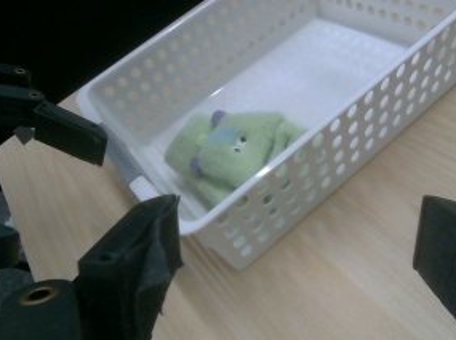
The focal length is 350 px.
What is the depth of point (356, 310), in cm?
21.6
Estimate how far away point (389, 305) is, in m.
0.21
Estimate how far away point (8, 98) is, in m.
0.18
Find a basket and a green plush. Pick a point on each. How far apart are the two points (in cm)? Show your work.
Basket: at (346, 64), depth ≈ 33.8 cm
Green plush: at (226, 144), depth ≈ 25.9 cm
Offset across the image ≈ 14.0 cm
Depth offset = 33.8 - 25.9 = 7.9 cm
Distance = √(offset across the image² + depth offset²) = √(14.0² + 7.9²) = 16.1 cm
